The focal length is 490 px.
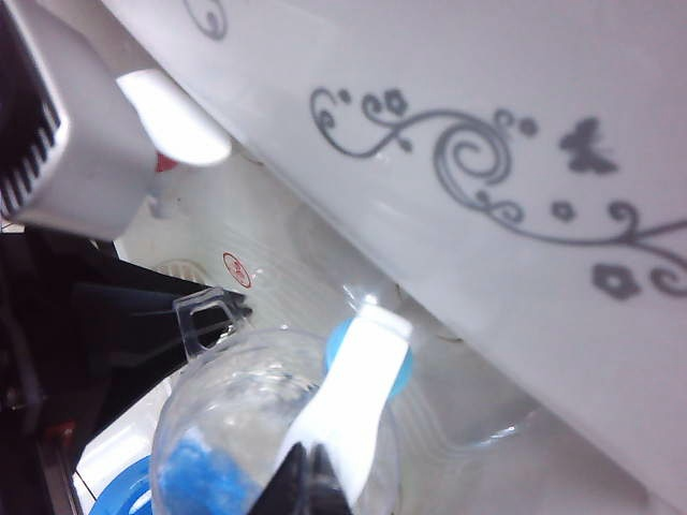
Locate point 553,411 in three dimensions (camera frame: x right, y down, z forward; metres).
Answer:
(0.040, 0.030, 0.096)

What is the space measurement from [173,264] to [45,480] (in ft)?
0.773

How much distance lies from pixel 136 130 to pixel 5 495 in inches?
3.87

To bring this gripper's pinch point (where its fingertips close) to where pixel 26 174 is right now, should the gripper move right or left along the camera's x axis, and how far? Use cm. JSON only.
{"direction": "left", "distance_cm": 5.0}

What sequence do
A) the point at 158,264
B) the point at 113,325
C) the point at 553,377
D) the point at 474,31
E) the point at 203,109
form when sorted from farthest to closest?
the point at 158,264 → the point at 113,325 → the point at 203,109 → the point at 553,377 → the point at 474,31

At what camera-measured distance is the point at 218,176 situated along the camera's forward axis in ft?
0.803

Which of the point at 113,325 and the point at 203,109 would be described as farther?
the point at 113,325

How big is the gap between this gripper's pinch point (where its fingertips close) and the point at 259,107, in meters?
0.070

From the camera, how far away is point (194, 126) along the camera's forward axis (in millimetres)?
128

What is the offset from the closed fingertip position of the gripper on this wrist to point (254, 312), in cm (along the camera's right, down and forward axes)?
(-5.2, -0.1, 21.6)

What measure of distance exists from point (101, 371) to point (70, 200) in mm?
63

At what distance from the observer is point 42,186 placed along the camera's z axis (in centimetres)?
9.1

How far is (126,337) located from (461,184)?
0.403 feet

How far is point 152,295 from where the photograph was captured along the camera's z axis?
7.05 inches

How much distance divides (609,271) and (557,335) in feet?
0.057

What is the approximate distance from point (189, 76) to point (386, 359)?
0.083m

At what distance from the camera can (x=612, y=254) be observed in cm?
6.7

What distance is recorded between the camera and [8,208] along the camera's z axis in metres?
0.092

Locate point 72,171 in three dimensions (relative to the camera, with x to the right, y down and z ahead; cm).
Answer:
(-5.3, -1.6, 9.3)

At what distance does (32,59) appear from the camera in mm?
84

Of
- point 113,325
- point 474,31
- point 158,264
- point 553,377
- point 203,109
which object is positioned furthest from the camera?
point 158,264

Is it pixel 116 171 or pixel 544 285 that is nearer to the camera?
pixel 544 285

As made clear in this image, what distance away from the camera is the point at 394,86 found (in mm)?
76

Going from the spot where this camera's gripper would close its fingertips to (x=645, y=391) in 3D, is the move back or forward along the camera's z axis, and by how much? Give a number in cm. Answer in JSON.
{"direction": "back", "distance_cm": 2.0}

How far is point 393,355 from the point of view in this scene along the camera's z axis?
0.375ft

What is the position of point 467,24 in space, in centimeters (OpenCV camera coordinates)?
(1.5, -3.0, 6.3)

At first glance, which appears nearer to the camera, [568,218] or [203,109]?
[568,218]
